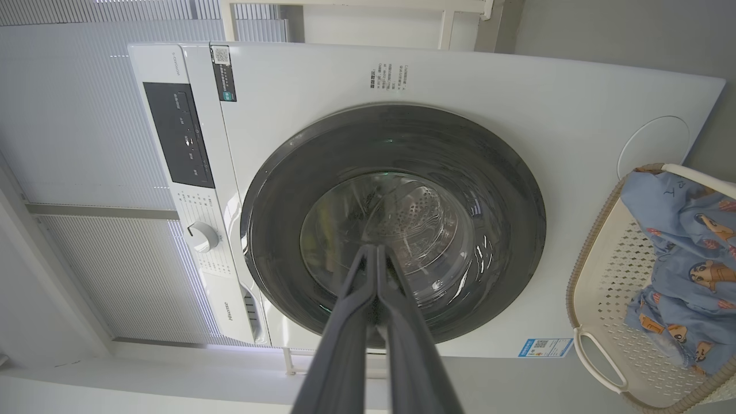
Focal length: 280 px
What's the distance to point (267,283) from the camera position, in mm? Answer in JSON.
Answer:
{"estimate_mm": 458}
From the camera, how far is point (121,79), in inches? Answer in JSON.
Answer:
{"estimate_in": 42.0}
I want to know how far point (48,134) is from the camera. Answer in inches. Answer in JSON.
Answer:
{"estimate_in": 46.4}
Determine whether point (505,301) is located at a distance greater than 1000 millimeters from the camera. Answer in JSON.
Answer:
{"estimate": false}
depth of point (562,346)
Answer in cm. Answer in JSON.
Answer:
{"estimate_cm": 57.1}
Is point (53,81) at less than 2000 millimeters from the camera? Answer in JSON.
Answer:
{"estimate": true}
